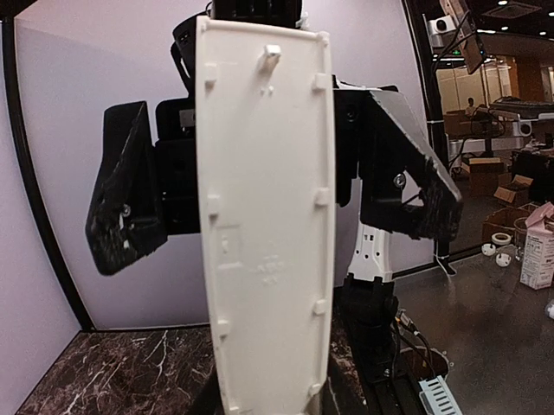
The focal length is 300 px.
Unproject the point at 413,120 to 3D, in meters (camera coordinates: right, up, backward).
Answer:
(0.058, 0.036, -0.108)

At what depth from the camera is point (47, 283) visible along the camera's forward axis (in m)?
0.64

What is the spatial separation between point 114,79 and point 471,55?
75.1cm

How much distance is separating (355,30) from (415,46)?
13.8cm

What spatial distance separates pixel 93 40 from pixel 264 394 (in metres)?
0.78

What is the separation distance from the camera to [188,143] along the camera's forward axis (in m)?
0.14

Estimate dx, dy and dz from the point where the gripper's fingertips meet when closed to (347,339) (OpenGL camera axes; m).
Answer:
(0.145, -0.194, -0.423)

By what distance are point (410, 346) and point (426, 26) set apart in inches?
25.51

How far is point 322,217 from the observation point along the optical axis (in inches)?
2.40

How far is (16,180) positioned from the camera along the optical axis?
586mm

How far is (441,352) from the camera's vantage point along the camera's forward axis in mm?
410

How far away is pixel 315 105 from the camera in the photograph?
57mm

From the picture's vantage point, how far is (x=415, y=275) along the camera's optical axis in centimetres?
65.4

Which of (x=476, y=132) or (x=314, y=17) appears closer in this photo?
(x=314, y=17)

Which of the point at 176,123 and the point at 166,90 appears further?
the point at 166,90

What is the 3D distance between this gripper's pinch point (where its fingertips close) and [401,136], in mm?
95

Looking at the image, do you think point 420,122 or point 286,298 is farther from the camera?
point 420,122

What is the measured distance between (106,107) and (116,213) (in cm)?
65.5

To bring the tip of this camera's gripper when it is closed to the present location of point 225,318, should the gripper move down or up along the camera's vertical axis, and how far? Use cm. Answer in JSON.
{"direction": "up", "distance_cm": 3.1}

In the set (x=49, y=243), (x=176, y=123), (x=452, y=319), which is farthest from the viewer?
(x=49, y=243)

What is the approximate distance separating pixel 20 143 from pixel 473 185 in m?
3.94

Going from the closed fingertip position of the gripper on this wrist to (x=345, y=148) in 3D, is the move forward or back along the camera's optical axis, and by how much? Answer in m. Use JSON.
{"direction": "forward", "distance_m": 0.062}

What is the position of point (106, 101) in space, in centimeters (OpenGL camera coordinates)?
(-37.9, 24.8, -58.6)

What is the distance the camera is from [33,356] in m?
0.51

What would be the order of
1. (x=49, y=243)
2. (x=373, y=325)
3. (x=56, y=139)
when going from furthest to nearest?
(x=49, y=243) → (x=56, y=139) → (x=373, y=325)

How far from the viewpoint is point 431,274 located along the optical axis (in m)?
0.64

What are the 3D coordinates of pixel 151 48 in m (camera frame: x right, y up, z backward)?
(-0.261, 0.352, -0.553)
